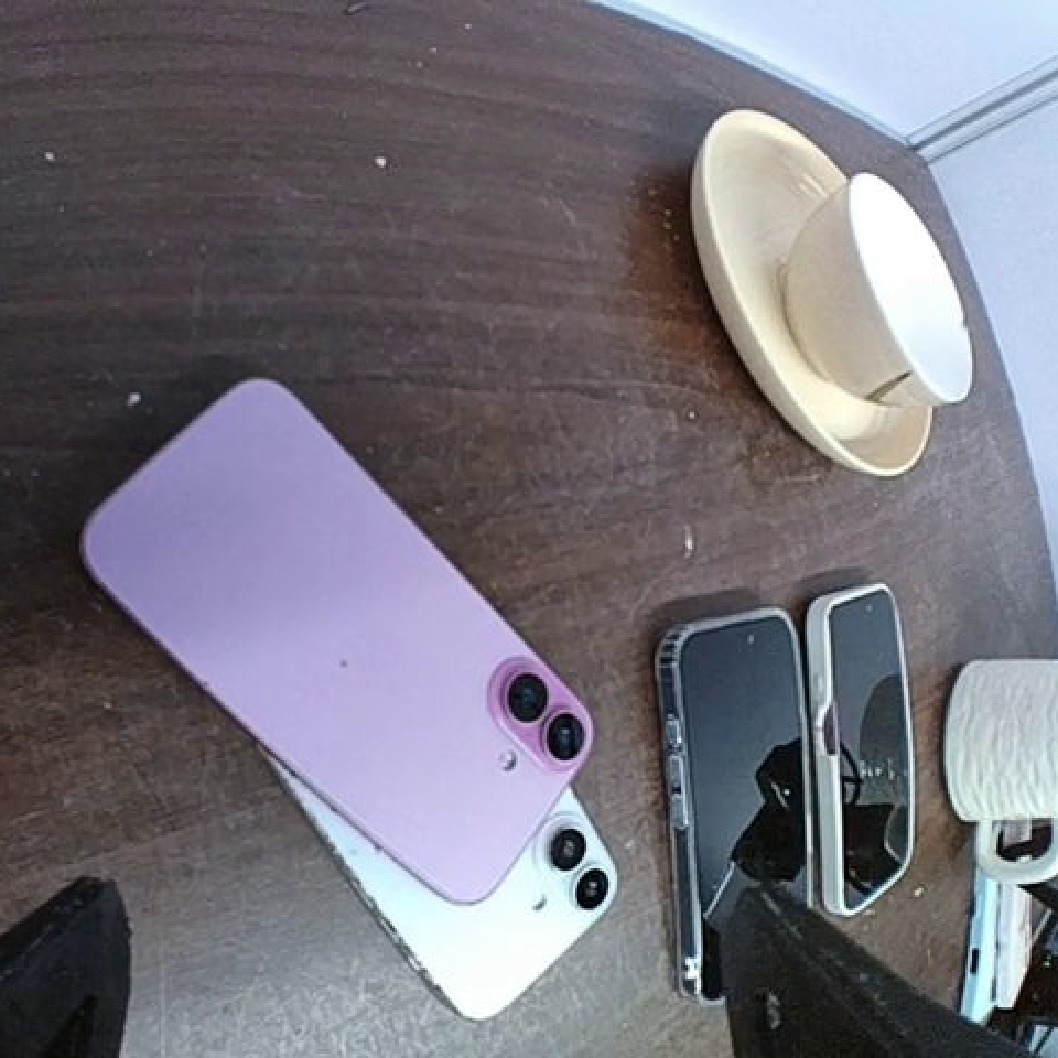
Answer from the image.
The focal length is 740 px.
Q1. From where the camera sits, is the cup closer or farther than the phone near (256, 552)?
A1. farther

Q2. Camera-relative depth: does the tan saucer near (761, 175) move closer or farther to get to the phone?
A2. closer

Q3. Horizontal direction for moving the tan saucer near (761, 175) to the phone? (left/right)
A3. left

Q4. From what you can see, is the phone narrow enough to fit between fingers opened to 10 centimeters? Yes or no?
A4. yes

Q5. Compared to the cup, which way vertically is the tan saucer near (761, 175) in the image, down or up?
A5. up

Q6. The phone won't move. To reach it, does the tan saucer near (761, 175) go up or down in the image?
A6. down

